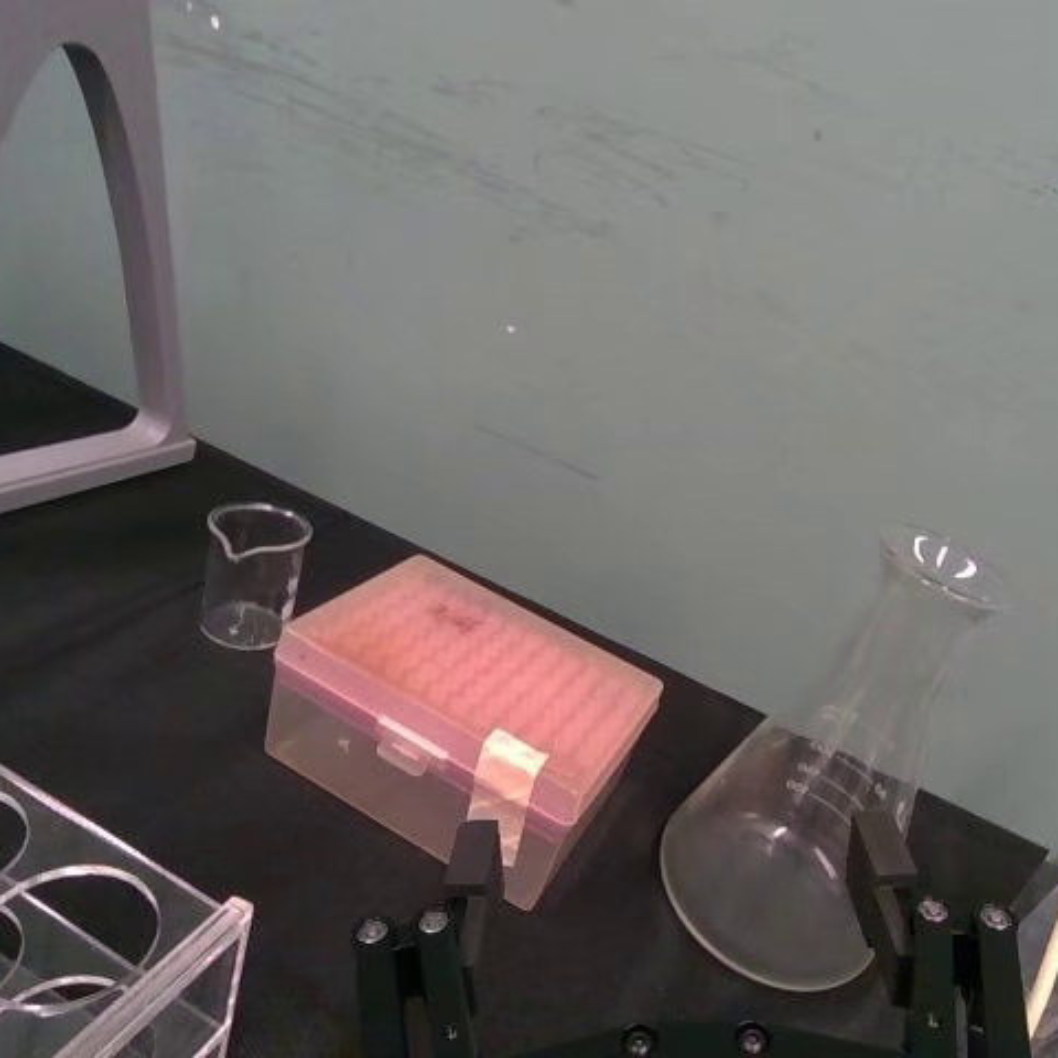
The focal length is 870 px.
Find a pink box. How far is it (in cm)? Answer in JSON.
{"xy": [461, 708], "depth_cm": 28.6}
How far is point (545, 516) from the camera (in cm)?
73.5
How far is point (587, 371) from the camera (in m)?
0.681
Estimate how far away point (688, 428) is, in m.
0.668
